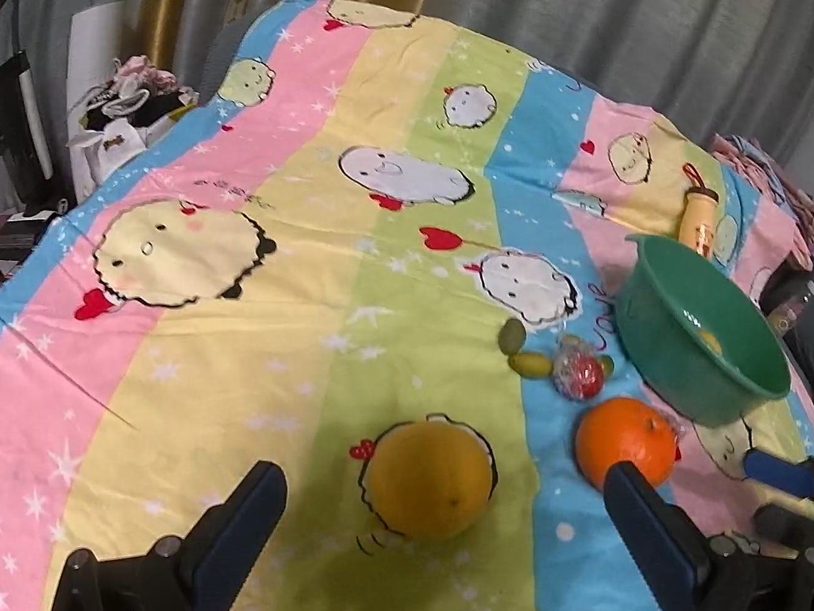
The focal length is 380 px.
Would the large yellow fruit at column 429, row 478 make it through a 9 cm-wide passage?
A. Yes
B. No
A
How far is the striped cartoon sheet at column 301, row 276 to the large yellow fruit at column 429, row 478?
A. 18.0 cm
B. 28.8 cm
A
